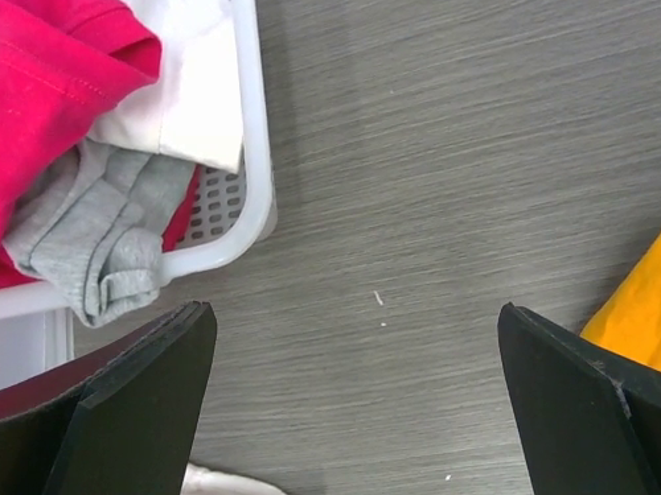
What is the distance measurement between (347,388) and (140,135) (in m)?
0.202

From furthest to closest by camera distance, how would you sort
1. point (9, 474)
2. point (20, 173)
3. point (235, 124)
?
point (235, 124)
point (20, 173)
point (9, 474)

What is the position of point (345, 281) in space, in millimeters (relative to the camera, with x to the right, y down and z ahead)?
(11, 23, 353)

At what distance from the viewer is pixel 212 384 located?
37.0 centimetres

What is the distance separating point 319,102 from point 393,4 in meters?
0.091

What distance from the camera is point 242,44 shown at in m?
0.285

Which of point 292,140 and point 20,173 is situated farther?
point 292,140

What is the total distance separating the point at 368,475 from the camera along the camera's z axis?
32.5cm

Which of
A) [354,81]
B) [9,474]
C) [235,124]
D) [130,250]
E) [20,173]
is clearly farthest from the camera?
[354,81]

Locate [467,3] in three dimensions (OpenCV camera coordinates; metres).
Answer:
(0.097, -0.174, 0.362)

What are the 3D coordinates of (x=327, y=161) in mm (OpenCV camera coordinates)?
(-2, -61, 373)

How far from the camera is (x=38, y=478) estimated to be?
72 mm

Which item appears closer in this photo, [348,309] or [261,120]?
[261,120]

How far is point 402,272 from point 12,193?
0.219 meters

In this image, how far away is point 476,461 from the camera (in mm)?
306

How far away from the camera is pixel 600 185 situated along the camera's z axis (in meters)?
0.311

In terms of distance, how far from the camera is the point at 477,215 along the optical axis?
33.2 centimetres

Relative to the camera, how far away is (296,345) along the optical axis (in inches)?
14.00

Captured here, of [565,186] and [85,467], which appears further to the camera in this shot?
[565,186]

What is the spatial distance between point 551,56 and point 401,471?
28.8 cm

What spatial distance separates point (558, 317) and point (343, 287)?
13.9 cm

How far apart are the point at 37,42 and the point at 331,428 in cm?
26.7

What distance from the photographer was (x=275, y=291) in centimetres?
36.8
